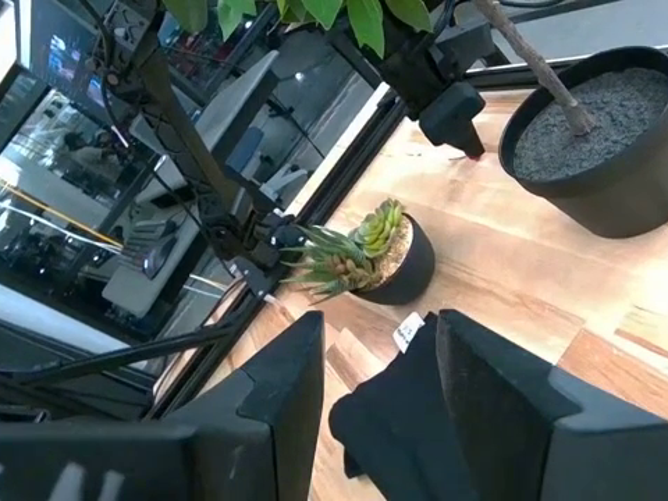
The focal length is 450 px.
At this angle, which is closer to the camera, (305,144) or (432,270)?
(432,270)

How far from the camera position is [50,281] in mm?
3351

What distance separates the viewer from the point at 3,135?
306.3 centimetres

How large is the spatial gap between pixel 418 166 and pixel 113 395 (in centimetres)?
61.0

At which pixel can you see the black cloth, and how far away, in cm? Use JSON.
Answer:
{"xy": [412, 404], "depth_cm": 37.6}

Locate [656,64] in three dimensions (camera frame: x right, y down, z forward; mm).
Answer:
(217, -125, 297)

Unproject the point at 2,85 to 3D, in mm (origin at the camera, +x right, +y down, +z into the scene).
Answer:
(-2195, -1092, 3010)

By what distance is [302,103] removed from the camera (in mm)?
3619

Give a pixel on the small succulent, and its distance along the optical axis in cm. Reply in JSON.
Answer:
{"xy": [369, 249], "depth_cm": 46.1}

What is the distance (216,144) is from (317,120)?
8.674 feet

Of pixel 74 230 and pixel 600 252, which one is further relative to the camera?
pixel 74 230

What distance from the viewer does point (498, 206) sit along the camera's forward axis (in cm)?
46.4

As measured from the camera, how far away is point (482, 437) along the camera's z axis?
7.9 cm

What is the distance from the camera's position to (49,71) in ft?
4.226

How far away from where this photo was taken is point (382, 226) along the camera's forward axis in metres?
0.465

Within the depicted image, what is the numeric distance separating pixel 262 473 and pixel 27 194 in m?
3.834

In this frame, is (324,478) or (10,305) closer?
(324,478)

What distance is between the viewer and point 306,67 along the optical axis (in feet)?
11.779

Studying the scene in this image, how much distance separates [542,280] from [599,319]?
0.203 feet
